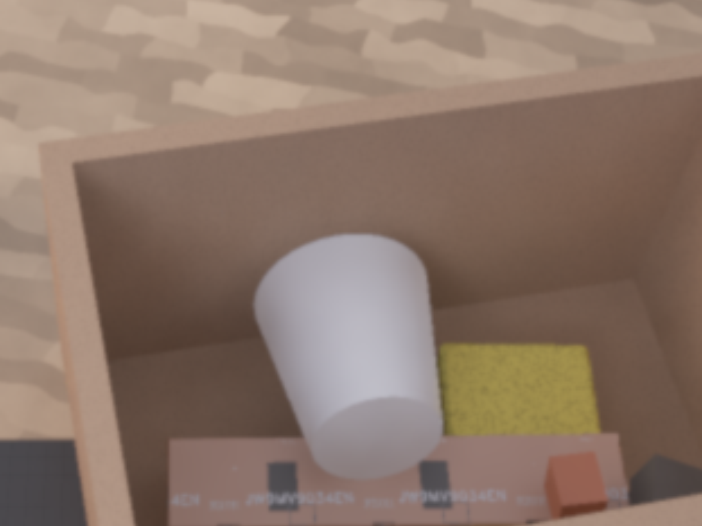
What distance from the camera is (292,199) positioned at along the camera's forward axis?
66.6 centimetres

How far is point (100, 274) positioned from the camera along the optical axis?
68.1 cm

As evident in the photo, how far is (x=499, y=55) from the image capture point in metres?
0.88

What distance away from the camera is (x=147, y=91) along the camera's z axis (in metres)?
0.84

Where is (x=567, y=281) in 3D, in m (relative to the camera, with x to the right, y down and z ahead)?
(0.107, 0.009, 0.789)

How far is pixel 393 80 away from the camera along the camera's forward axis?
2.825 ft

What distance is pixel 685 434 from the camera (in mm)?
761

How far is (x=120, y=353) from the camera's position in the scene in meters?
0.74

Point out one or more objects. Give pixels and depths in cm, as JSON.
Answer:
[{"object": "block", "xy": [574, 486], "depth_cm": 66.8}, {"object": "box", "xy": [360, 515], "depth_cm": 68.0}]

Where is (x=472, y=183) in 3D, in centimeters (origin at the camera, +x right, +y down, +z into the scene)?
(5.3, -3.5, 69.0)

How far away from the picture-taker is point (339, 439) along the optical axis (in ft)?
2.18
